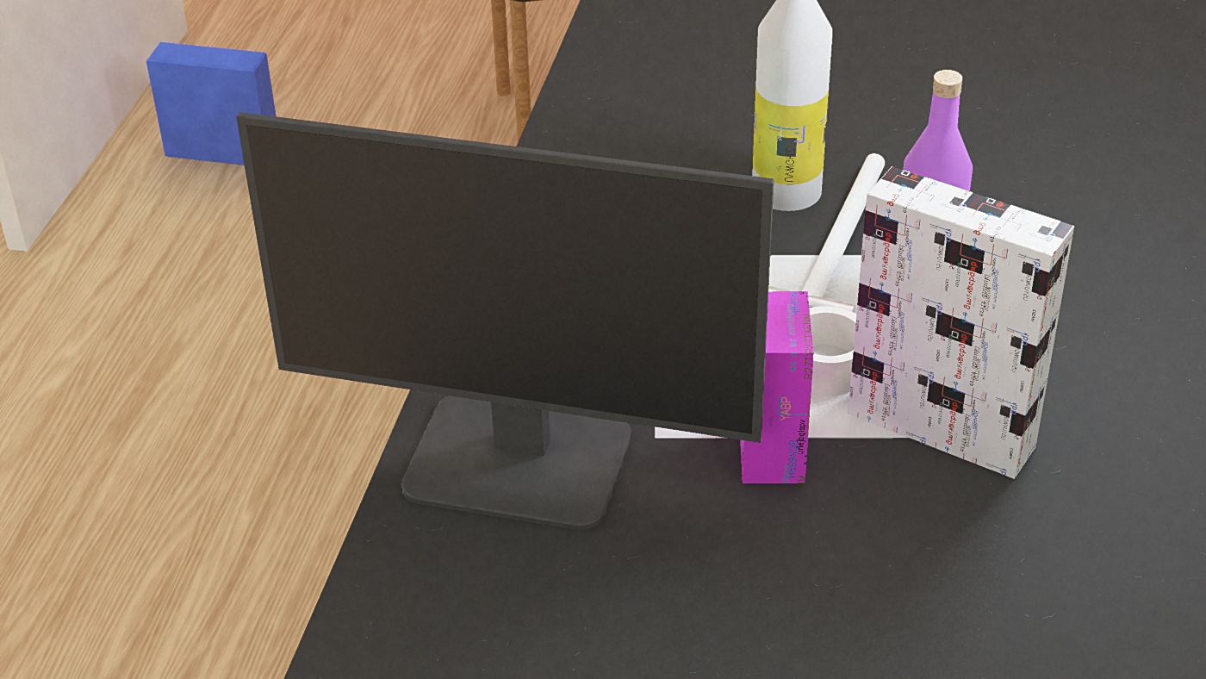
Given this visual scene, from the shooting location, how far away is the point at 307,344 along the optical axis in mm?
1999

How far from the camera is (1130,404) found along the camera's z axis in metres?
2.10

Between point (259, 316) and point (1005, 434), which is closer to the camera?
point (1005, 434)

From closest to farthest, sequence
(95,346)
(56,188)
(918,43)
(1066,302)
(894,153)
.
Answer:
1. (1066,302)
2. (894,153)
3. (918,43)
4. (95,346)
5. (56,188)

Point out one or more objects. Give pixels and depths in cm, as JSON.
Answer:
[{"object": "box", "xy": [956, 319], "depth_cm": 192.7}]

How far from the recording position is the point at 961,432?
201.1cm

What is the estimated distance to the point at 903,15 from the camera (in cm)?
273.9

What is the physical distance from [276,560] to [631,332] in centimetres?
118.5

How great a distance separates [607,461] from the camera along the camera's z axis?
202.7 centimetres

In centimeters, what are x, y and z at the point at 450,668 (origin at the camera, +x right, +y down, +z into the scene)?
(-14.6, 31.5, 182.6)

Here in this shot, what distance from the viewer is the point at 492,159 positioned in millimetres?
1787

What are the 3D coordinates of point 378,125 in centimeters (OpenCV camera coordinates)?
(-44.6, -42.6, 379.4)

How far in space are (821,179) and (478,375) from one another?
62.6cm

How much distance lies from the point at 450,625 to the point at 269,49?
7.863 ft

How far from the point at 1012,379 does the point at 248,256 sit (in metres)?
1.88

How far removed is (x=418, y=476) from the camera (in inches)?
79.34

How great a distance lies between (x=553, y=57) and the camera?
13.051 ft

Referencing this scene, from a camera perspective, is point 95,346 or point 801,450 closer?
point 801,450
